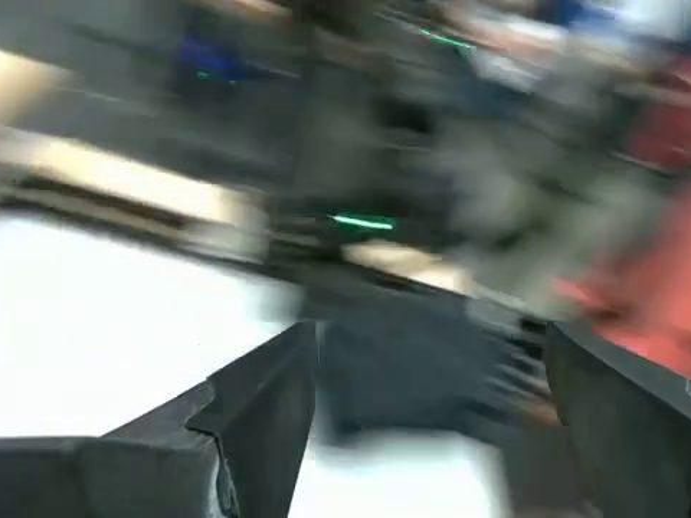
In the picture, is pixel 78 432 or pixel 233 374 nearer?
pixel 233 374

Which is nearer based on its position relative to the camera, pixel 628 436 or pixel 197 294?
pixel 628 436

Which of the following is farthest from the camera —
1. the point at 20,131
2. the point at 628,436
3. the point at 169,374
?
the point at 20,131

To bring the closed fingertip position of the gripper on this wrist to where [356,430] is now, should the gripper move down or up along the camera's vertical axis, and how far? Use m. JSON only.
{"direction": "down", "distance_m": 0.192}

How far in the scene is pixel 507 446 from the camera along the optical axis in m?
0.661

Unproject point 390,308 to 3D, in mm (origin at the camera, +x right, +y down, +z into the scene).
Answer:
(65, 70, 657)

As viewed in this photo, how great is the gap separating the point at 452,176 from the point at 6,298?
53.1 cm

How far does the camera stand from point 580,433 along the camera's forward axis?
8.6 centimetres

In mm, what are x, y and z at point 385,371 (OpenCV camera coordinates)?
(53, 149, 611)

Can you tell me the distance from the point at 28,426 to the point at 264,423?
0.529 meters

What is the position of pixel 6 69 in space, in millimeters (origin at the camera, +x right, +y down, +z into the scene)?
(-582, -327, 858)

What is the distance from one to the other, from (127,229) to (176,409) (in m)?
0.708

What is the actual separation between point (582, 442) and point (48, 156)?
86.0cm

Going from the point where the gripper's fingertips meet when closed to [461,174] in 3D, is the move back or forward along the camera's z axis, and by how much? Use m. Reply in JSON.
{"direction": "forward", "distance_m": 0.289}

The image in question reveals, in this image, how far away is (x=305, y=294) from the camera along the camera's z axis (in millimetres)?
645

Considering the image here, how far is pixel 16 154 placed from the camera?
2.440 ft

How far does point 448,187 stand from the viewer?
388mm

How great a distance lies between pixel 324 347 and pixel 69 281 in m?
0.333

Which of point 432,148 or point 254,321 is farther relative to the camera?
point 254,321

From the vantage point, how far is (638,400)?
68mm

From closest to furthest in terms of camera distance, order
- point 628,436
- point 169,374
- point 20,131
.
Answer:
point 628,436 < point 169,374 < point 20,131

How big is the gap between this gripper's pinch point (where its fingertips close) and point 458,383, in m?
0.558

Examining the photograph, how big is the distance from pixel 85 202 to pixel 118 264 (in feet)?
0.403

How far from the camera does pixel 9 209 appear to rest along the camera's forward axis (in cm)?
67.2

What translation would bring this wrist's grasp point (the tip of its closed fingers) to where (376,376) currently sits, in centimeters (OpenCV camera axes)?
(2.1, 13.3, 49.8)

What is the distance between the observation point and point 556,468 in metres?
0.660

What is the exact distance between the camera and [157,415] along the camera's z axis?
0.219 ft
